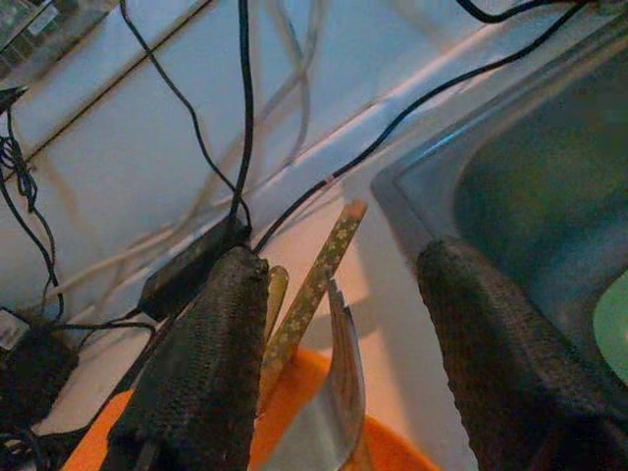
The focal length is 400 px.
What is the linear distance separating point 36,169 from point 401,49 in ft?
1.24

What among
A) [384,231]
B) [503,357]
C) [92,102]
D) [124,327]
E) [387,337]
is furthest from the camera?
[124,327]

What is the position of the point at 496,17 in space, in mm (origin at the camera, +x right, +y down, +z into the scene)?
(135, -169, 302)

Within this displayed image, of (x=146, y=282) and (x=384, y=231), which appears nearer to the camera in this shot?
(x=384, y=231)

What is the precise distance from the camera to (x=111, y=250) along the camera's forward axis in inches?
17.76

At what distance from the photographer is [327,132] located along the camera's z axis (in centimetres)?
40.7

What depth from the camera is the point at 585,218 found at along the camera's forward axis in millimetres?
343

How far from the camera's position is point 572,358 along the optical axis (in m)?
0.06

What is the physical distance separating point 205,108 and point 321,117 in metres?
0.11

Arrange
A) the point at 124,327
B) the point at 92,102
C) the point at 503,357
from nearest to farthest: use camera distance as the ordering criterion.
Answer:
the point at 503,357, the point at 92,102, the point at 124,327

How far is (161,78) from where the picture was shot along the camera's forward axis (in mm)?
353

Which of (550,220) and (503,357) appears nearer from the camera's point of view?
(503,357)

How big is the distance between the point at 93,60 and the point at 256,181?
0.589ft

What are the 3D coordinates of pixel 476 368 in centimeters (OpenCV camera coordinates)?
(2.9, 2.4, 7.3)

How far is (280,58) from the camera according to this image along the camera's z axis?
0.36 meters

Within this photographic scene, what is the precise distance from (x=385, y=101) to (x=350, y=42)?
0.07 m

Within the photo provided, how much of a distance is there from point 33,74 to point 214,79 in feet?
0.48

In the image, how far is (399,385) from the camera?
0.20 m

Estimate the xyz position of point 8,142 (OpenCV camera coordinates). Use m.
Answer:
(-0.277, -0.084, 0.350)

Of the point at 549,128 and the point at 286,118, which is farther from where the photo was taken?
the point at 286,118

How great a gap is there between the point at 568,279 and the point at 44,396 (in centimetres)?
54.0

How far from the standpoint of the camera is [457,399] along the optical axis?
81 millimetres

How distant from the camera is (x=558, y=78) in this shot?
0.31m
